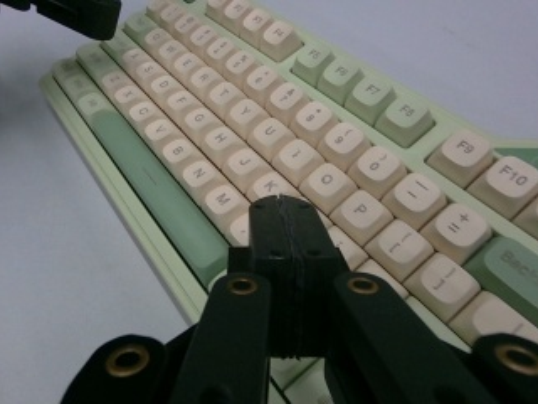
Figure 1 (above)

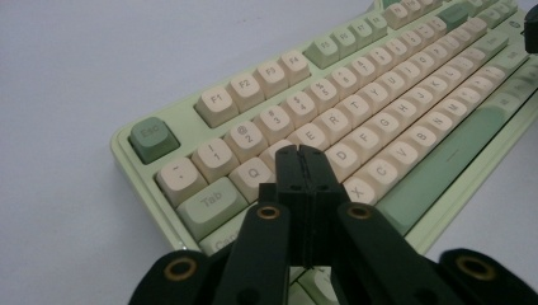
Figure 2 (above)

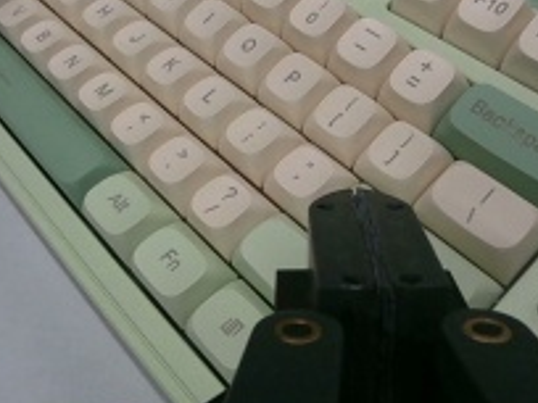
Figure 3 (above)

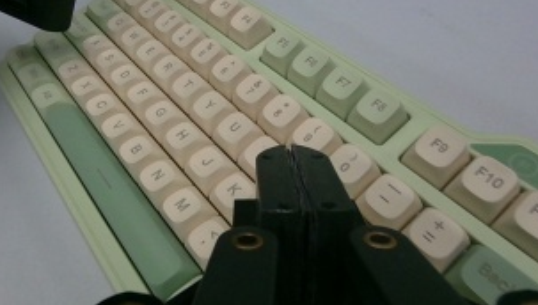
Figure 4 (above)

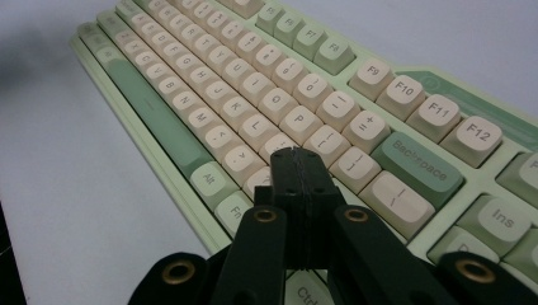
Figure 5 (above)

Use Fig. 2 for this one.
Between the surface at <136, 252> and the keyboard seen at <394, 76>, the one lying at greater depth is the keyboard seen at <394, 76>.
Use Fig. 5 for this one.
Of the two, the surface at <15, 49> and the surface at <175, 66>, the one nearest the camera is the surface at <175, 66>.
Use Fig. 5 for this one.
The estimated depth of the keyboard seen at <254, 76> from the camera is 16.6 cm.
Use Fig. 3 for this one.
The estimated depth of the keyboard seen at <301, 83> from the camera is 15.2 cm.
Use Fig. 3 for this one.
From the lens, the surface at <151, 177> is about 15.2 cm away.
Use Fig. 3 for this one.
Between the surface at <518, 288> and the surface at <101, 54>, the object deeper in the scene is the surface at <101, 54>.
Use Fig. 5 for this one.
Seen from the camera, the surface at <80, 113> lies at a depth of 21.9 cm.
